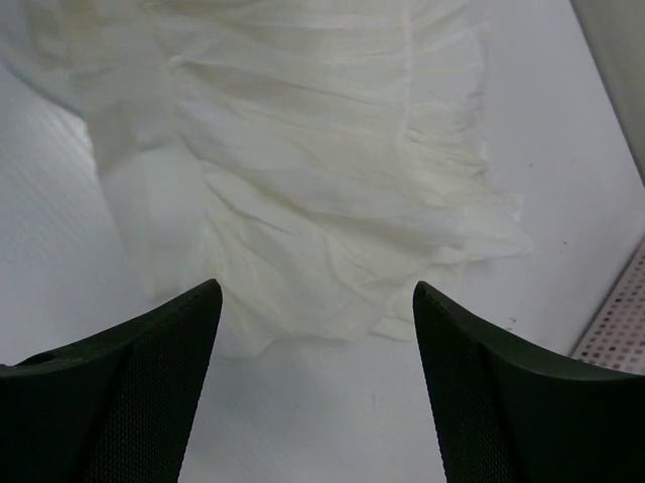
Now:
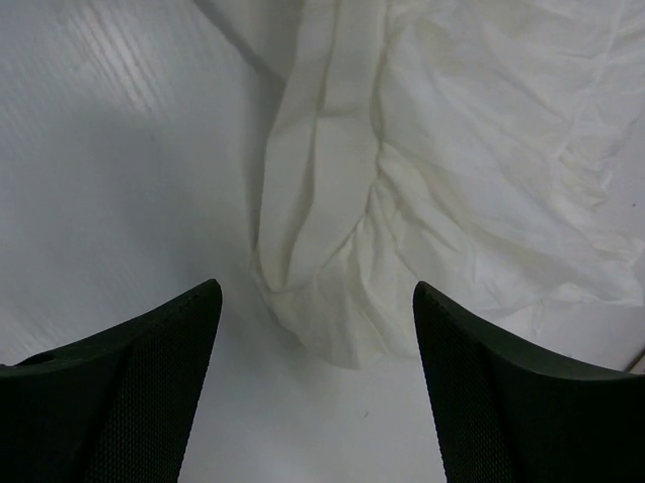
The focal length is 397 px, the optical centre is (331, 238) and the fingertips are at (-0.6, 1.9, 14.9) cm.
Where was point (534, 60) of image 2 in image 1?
[333, 67]
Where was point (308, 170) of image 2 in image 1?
[146, 194]
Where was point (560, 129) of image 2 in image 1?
[391, 115]
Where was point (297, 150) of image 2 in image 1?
[133, 181]
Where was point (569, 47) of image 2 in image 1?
[366, 49]
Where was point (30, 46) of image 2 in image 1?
out of view
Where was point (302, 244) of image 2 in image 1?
[162, 254]
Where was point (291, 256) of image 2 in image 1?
[153, 265]
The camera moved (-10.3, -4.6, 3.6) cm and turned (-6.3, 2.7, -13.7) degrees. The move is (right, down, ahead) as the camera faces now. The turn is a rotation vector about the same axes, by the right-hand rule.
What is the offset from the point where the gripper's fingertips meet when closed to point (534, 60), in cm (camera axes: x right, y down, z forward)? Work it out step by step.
Same point in image 1: (333, 67)
Lens distortion: small
Without the rotation = (333, 67) rotated by (6.3, -2.7, 13.7) degrees = (362, 17)
Disparity in x = 362 - 534 = -172 px
Pixels from centre = 362 - 331 = 31 px
Depth = (focal length * move right - pixels from centre * move ahead) / disparity = (397 * (-10.3) - 31 * 3.6) / (-172) = (-4089.1 - 111.6) / (-172) = -4200.7 / (-172) = 24.4 cm
Right of the camera ≈ 12.7 cm
Down from the camera ≈ -11.1 cm
From the fingertips = (right, down, depth) - fingertips = (12.7, -11.1, 24.4) - (-0.6, 1.9, 14.9) = (13.3, -13.0, 9.5) cm
Between the fingers? no
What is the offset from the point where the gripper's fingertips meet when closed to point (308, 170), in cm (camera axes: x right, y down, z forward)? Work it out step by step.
Same point in image 1: (146, 194)
Lens distortion: small
Without the rotation = (146, 194) rotated by (6.3, -2.7, 13.7) degrees = (140, 101)
Disparity in x = 140 - 308 = -168 px
Pixels from centre = 140 - 331 = -191 px
Depth = (focal length * move right - pixels from centre * move ahead) / disparity = (397 * (-10.3) - (-191) * 3.6) / (-168) = (-4089.1 - (-687.6)) / (-168) = -3401.5 / (-168) = 20.2 cm
Right of the camera = (x - centre x) * depth / focal length = (308 - 331) * 20.2 / 397 = -1.2 cm
Down from the camera = (y - centre y) * depth / focal length = (170 - 238) * 20.2 / 397 = -3.5 cm
From the fingertips = (right, down, depth) - fingertips = (-1.2, -3.5, 20.2) - (-0.6, 1.9, 14.9) = (-0.6, -5.4, 5.3) cm
Between the fingers? no
